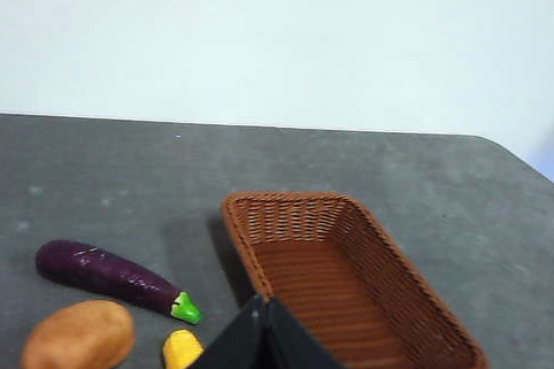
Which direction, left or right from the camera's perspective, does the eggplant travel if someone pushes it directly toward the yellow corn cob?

right

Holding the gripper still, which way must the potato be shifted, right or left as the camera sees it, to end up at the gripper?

right

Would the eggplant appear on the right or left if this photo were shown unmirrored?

left

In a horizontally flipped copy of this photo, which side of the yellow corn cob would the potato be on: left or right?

right

